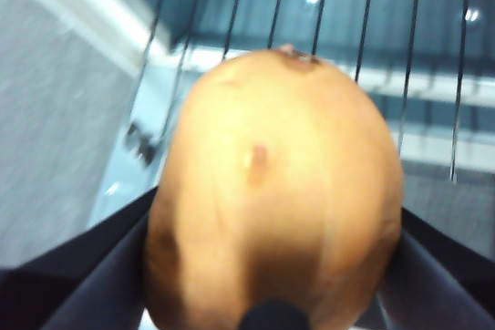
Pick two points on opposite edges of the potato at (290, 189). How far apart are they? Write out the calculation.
Real size ≈ 5.5 cm
Edge pixels: (158, 189), (402, 189)
Size in the image = 402 − 158 = 244 px
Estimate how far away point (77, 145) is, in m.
0.30
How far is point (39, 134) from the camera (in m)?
0.31
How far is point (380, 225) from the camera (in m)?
0.09
